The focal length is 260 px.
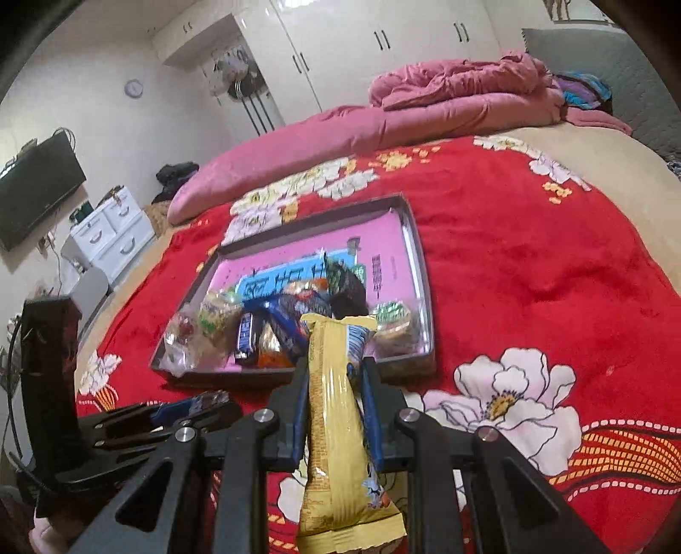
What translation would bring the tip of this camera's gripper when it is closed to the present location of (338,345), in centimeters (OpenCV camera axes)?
(-0.1, -1.6, -1.6)

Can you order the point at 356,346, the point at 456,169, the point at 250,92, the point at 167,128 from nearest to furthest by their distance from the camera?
the point at 356,346 → the point at 456,169 → the point at 167,128 → the point at 250,92

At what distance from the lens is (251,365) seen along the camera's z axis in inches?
8.75

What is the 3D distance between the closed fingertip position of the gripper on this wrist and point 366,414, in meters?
0.044

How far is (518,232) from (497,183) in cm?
11.2

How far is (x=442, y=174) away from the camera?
33.7 cm

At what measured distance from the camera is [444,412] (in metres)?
0.146

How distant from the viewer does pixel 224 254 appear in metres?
0.398

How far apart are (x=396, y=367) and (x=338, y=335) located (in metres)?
0.066

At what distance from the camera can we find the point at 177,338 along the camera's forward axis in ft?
0.726

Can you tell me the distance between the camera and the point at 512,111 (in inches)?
19.33

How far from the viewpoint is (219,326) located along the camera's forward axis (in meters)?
0.245

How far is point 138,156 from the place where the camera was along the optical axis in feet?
5.034

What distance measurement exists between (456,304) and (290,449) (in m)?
0.179

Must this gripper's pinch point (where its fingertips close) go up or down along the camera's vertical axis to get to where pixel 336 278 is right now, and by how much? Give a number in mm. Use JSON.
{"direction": "up", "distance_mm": 53}

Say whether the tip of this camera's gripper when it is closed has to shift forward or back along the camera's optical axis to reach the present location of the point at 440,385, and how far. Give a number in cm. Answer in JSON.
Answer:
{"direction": "forward", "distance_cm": 3.3}

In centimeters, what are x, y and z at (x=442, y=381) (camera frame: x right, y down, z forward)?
(7.2, 5.7, 16.4)

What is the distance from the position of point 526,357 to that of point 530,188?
257 mm

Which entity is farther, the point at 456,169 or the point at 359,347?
the point at 456,169

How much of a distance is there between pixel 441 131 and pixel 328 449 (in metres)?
0.719

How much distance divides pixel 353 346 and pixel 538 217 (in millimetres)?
267

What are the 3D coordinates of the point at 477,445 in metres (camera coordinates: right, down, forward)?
(0.042, 0.044, 0.061)

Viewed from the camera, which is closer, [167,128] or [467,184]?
[467,184]

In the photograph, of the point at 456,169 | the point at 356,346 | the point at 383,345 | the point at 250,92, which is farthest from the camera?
the point at 250,92

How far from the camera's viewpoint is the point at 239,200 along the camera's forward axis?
60.4 centimetres

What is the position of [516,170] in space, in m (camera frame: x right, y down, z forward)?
(0.270, -0.192, 0.291)
